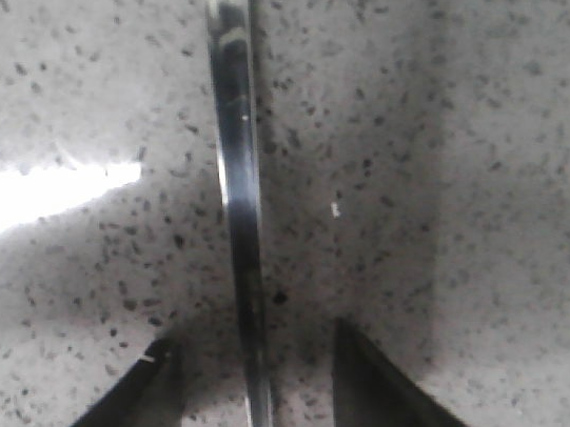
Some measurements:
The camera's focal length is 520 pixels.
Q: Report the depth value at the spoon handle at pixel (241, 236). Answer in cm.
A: Roughly 11.5 cm.
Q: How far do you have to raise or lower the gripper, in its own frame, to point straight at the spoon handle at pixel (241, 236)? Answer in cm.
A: The gripper should go 3.0 cm up.
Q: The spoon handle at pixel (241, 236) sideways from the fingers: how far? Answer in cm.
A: That's 0.5 cm to the left.
